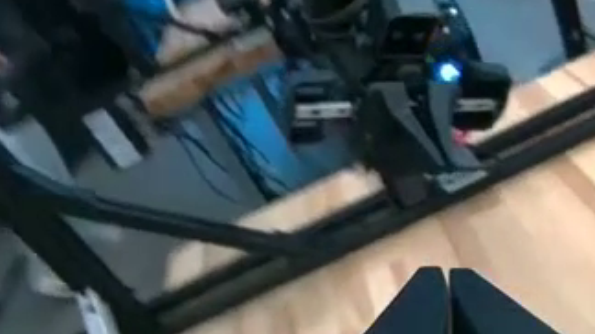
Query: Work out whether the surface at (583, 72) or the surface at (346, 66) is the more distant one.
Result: The surface at (583, 72)
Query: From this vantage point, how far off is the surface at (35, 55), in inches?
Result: 72.6 inches
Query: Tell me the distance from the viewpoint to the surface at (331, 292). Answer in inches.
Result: 26.0 inches
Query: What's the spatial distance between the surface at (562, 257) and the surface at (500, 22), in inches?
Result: 111.7 inches
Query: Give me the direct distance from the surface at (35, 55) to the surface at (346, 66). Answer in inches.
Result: 62.5 inches
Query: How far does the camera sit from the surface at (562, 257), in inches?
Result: 20.8 inches
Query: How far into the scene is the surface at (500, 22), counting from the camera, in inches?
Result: 122.0 inches
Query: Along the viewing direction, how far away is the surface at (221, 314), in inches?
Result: 28.7 inches
